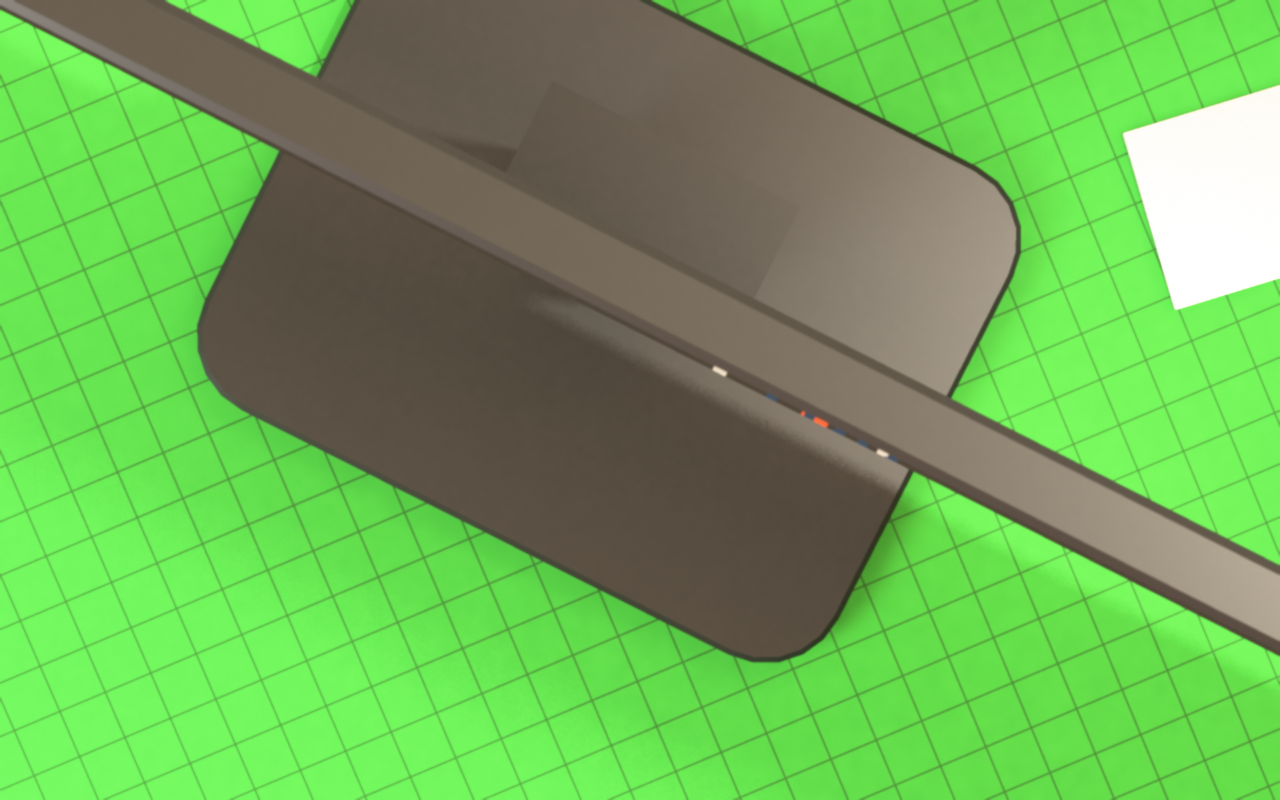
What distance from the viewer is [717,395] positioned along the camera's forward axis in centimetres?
75.4

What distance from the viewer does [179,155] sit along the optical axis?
759mm

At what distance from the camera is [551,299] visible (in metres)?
0.75

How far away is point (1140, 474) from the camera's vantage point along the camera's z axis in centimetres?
76.6

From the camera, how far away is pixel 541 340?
2.469 ft

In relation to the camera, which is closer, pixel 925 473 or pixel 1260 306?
pixel 925 473

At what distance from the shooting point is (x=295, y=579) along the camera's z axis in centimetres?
76.5

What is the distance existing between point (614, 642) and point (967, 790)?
0.12m

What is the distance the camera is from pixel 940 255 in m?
0.75

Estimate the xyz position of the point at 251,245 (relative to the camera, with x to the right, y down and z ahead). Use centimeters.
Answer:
(-12.0, -4.8, 75.0)

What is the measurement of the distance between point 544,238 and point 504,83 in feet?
1.67

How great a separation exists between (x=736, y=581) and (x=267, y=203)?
0.610 feet

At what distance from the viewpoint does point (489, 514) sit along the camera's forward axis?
754 mm

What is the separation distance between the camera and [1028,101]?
29.96 inches

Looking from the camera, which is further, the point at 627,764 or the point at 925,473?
the point at 627,764

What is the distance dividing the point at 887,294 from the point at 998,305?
35 millimetres

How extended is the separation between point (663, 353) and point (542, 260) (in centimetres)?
50.6

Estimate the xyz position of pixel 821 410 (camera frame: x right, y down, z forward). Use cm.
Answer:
(1.9, 0.1, 24.9)

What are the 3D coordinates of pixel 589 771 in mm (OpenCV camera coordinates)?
(-16, 117, 768)

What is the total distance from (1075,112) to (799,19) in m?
0.09
